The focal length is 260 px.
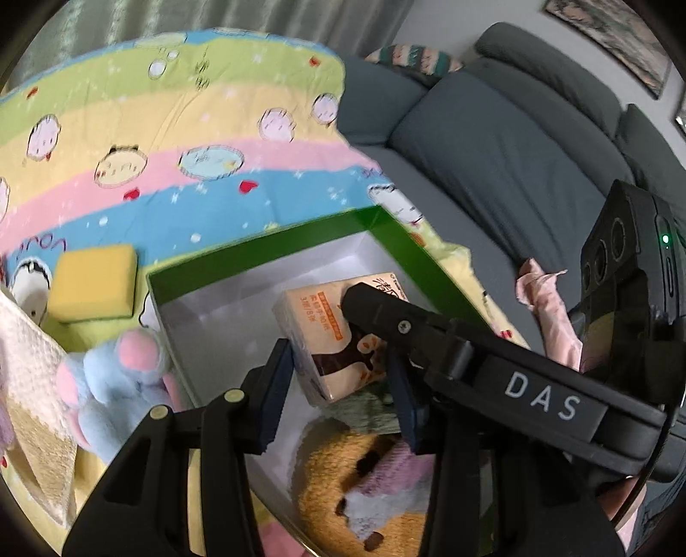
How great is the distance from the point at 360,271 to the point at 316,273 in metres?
0.050

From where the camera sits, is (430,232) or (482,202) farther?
(482,202)

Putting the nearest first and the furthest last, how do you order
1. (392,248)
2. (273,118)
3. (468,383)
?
1. (468,383)
2. (392,248)
3. (273,118)

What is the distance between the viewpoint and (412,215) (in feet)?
1.423

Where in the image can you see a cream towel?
[30, 386]

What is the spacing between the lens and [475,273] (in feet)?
1.380

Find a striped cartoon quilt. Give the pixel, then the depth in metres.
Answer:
(172, 129), 0.311 metres

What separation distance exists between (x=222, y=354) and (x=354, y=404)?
10.2 centimetres

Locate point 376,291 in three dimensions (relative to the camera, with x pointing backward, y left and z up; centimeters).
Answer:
(-11.0, -1.4, -0.5)

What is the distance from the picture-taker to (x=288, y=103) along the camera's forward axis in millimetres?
417

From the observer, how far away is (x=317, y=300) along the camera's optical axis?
0.115 meters

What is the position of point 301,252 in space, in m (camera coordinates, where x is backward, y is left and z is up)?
(-0.212, 0.035, 0.023)

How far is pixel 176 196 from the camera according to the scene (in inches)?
10.28

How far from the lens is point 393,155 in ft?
2.135

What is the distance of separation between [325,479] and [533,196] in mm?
660

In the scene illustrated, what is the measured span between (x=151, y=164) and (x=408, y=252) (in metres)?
0.373

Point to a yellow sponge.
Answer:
(94,283)

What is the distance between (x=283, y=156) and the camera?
395 millimetres

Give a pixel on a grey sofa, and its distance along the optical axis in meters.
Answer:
(493, 150), 0.512 meters

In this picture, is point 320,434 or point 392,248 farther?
point 392,248

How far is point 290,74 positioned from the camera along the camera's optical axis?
38.3 cm
